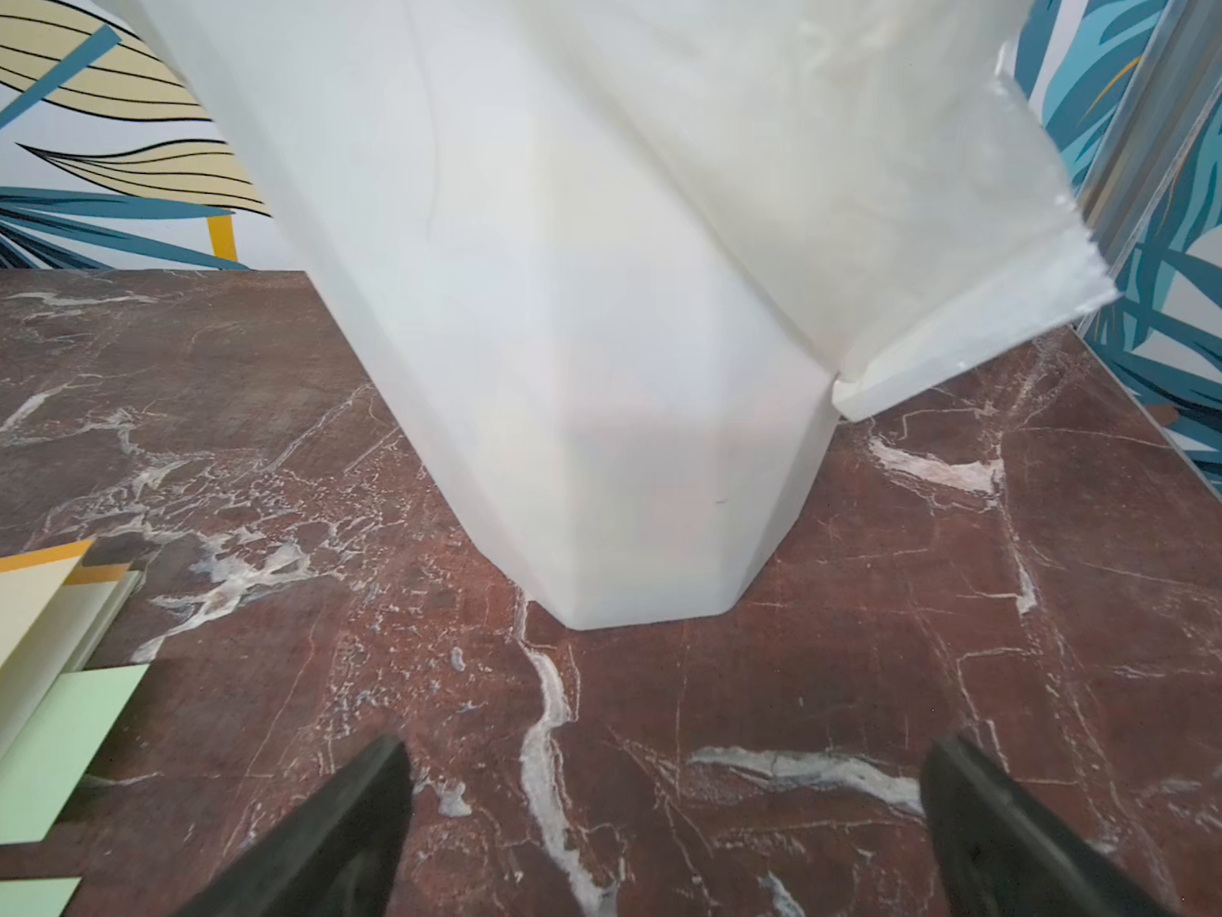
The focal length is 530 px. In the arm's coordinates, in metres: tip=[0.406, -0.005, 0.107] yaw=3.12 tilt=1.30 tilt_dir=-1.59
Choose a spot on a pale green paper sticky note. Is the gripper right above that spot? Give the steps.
Pale green paper sticky note: at (53, 743)
Spot straight below the gripper: (669, 891)
Error right in the image ≈ -0.212 m
Error up in the image ≈ 0.035 m
Image right, in the arm's axes = (cos(yaw), sin(yaw)) = (cos(3.12), sin(3.12)) = (-1.000, 0.022)
Image up, in the arm's axes = (-sin(yaw), cos(yaw)) = (-0.022, -1.000)
Move = error right × image right + error up × image up = -0.212 × (-1.000, 0.022) + 0.035 × (-0.022, -1.000) = (0.211, -0.040) m
Target = tip + move = (0.406, -0.005) + (0.211, -0.040) = (0.617, -0.045) m
Distance to move = √(0.211² + (-0.040)²) = 0.215 m
Lined up (within 0.02 m)? 0.215 ≥ 0.02, so no
